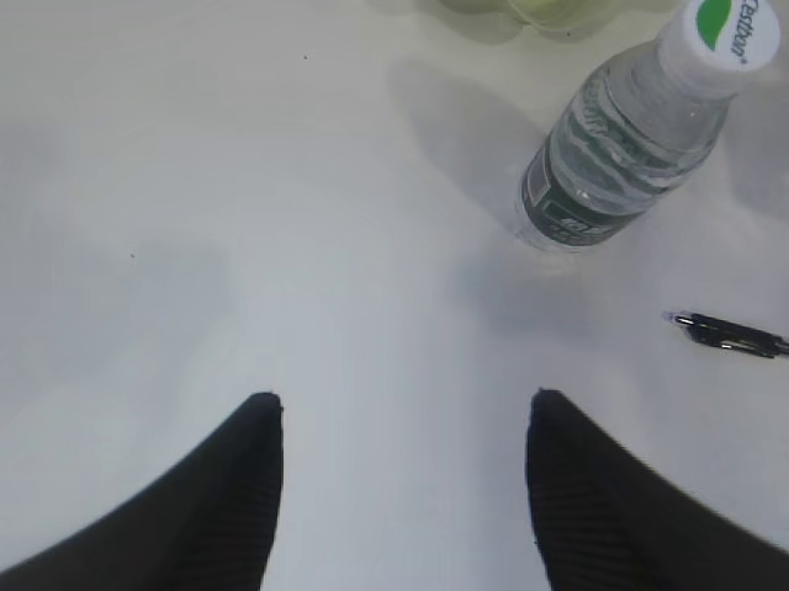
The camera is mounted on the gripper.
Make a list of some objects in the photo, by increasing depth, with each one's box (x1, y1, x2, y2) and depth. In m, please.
clear plastic water bottle: [518, 0, 780, 251]; 0.222 m
black pen: [664, 312, 789, 358]; 0.342 m

